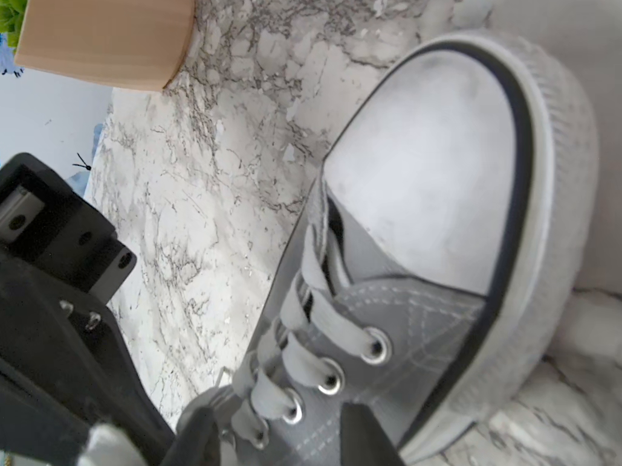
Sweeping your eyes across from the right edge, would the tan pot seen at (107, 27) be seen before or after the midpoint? after
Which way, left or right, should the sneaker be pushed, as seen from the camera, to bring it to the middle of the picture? left
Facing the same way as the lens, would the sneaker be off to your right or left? right
